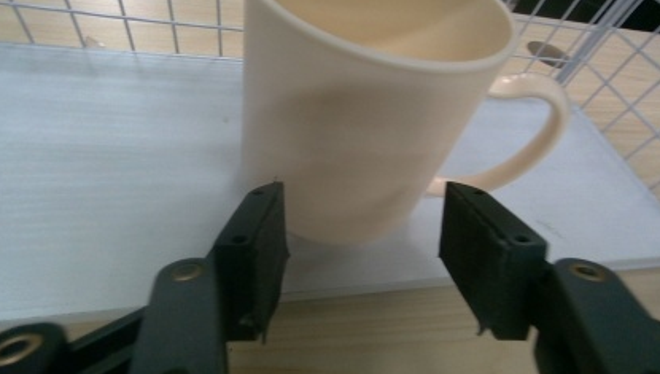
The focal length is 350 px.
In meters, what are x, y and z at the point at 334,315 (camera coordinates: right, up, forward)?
(0.002, -0.055, 0.147)

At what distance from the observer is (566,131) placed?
244mm

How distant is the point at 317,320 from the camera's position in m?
0.14

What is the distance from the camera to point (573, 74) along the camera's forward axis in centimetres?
27.6

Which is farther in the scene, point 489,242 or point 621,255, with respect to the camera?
point 621,255

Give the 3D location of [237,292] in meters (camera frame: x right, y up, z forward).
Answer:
(-0.019, -0.022, 0.072)

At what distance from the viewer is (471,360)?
0.484 ft

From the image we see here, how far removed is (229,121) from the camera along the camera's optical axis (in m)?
0.18

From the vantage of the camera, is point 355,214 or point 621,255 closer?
point 355,214

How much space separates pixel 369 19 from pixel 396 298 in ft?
0.40

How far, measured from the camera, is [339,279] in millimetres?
143

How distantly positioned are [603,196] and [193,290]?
24.2 centimetres

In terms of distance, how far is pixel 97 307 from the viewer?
119 mm

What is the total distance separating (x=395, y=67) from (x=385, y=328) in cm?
11.8

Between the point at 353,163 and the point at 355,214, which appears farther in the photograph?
the point at 355,214

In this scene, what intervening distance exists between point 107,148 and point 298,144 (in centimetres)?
11.8

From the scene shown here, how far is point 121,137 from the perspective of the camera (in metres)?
0.16

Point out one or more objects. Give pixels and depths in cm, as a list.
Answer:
- mug (368, 116): 7.6 cm
